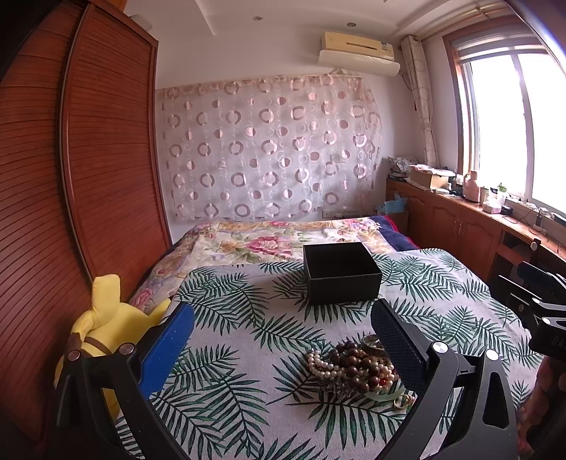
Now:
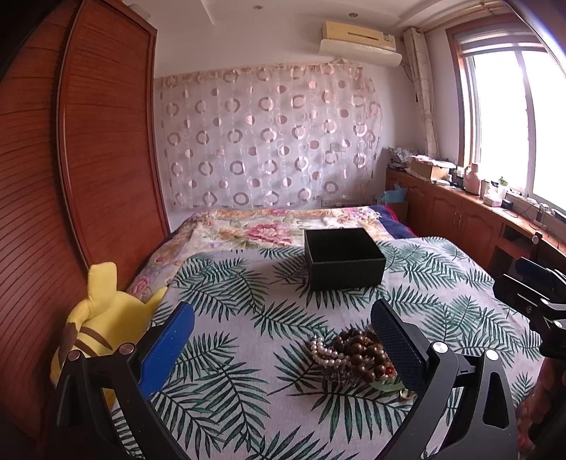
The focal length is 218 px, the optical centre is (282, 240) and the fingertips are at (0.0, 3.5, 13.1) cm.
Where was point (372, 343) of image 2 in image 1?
[367, 355]
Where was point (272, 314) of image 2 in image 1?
[271, 327]
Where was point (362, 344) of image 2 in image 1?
[357, 357]
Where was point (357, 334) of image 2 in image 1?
[352, 347]
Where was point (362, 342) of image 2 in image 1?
[357, 354]
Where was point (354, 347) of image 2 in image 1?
[350, 359]
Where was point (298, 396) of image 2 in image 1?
[295, 405]
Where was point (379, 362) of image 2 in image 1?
[373, 373]
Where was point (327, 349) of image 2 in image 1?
[323, 361]
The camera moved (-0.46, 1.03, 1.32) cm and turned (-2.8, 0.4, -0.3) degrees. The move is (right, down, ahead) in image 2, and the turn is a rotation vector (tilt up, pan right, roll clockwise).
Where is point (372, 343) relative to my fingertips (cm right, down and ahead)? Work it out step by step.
In image 1: (367, 355)
Lens distortion: too large to triangulate
Depth ~ 22.6 cm
Right of the camera ~ 10.8 cm
Down from the camera ~ 12.3 cm
From the fingertips = (right, down, depth) - fingertips = (10.8, 12.3, 22.6) - (0.0, 3.5, 13.1) = (10.8, 8.8, 9.5) cm
Is that point where the fingertips would close? no
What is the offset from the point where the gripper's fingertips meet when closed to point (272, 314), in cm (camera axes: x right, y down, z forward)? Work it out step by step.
In image 1: (271, 327)
Lens distortion: small
Corrected for the turn = (271, 327) rotated by (2.8, -0.4, 0.3) degrees = (269, 315)
Disparity in x = 269 - 272 = -3 px, too small to triangulate
Depth ~ 31.7 cm
Right of the camera ~ -1.6 cm
Down from the camera ~ 11.1 cm
From the fingertips = (right, down, depth) - fingertips = (-1.6, 11.1, 31.7) - (0.0, 3.5, 13.1) = (-1.6, 7.6, 18.6) cm
Is that point where the fingertips would close? no
